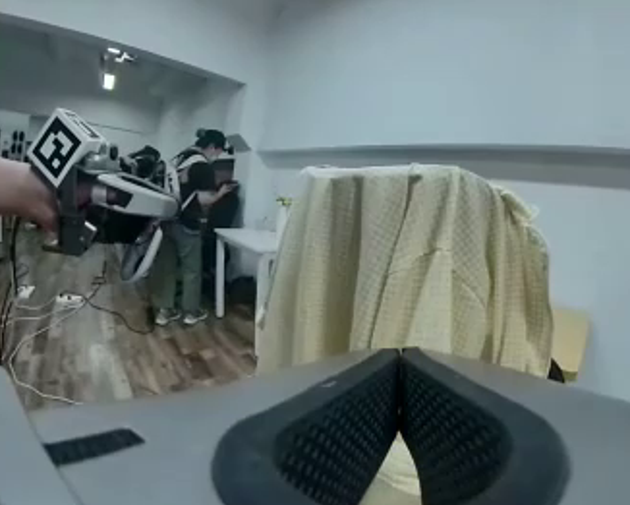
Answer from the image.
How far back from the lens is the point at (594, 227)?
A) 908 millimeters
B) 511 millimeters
A)
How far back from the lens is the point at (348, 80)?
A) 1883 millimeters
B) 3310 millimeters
A)
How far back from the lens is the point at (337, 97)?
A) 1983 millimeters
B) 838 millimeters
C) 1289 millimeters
A)
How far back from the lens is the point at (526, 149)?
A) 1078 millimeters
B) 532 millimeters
A)
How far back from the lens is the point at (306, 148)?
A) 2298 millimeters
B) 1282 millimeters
A)
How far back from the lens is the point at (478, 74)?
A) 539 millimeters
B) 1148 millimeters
B)
